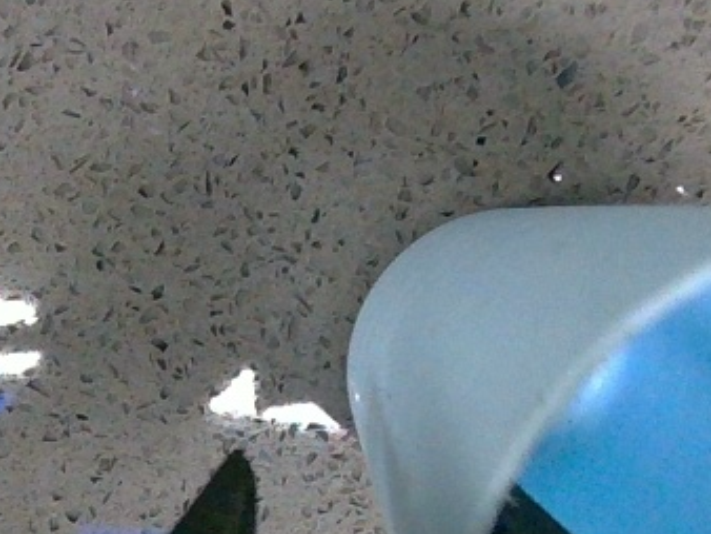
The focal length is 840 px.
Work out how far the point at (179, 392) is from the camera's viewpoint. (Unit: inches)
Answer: Approximately 6.0 inches
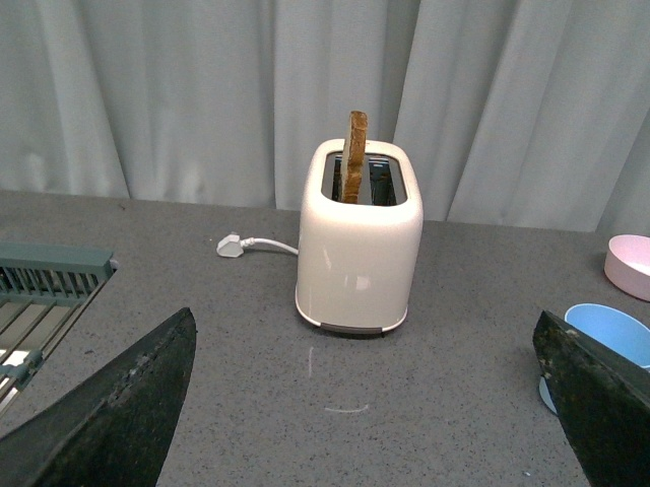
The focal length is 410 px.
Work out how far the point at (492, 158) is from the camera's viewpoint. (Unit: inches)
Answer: Approximately 25.5 inches
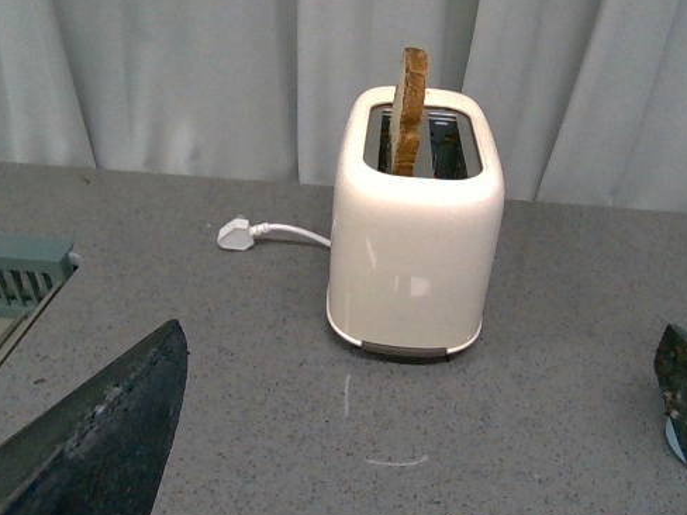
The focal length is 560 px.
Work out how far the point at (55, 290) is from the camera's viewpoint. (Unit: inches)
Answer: Approximately 23.1 inches
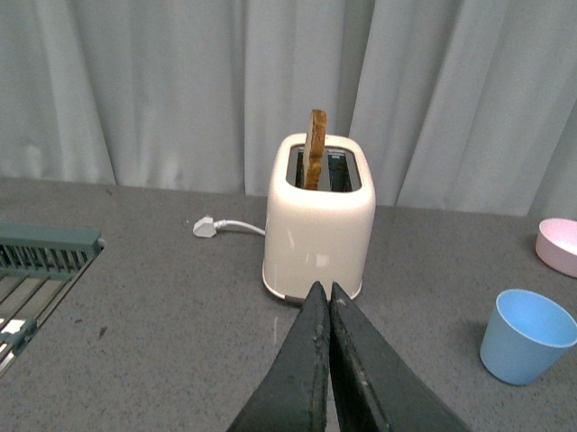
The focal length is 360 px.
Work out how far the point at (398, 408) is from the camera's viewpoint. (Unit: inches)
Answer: Approximately 2.3 inches
